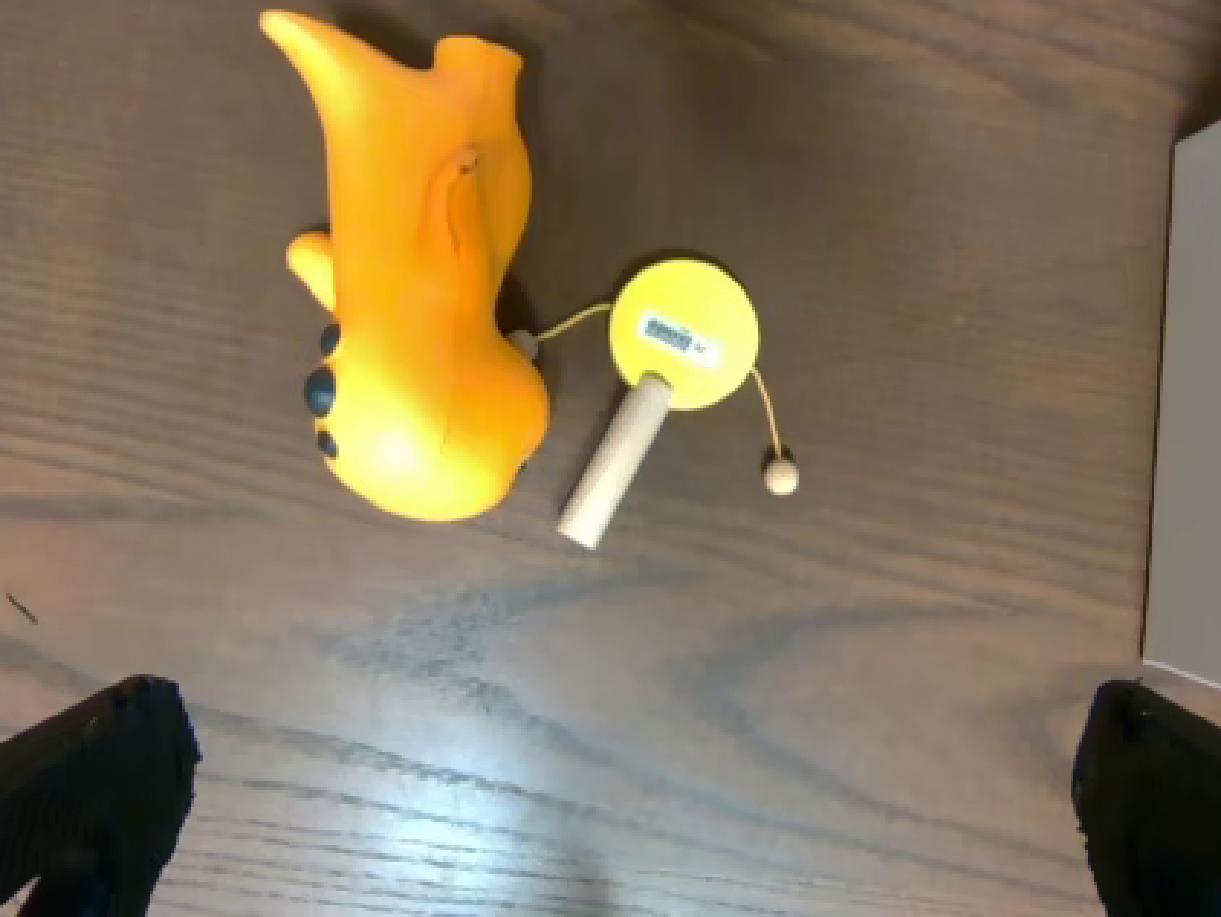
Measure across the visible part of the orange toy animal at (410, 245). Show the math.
Real span ≈ 13.0 cm
Edge pixels: (392, 61), (438, 519)
Span in pixels = √((438 - 392)² + (519 - 61)²) = 460 px
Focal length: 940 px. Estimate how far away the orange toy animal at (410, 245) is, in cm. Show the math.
Distance = focal length · real span / span in pixels = 940 · 13.0 / 460 = 26.6 cm
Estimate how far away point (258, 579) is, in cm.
31.0
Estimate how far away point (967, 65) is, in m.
0.335
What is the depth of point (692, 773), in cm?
31.4
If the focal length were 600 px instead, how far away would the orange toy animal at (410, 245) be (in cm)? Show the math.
Distance = focal length · real span / span in pixels = 600 · 13.0 / 460 = 17.0 cm
